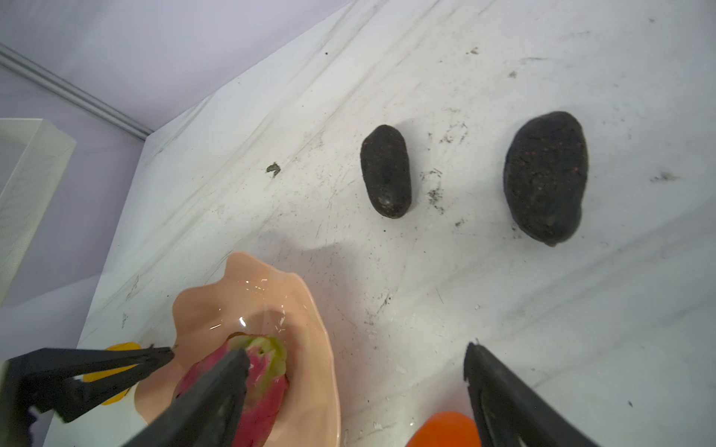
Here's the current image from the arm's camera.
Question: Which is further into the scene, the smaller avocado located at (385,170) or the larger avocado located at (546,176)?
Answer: The smaller avocado.

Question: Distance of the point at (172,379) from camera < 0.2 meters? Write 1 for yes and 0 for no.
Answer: 0

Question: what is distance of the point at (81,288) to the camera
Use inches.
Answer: Roughly 22.4 inches.

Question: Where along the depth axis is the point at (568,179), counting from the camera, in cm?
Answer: 16.7 centimeters or so.

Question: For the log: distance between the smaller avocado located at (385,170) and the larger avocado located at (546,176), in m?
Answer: About 0.123 meters, straight-line.

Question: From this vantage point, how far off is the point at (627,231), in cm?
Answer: It's about 17.6 centimeters away.

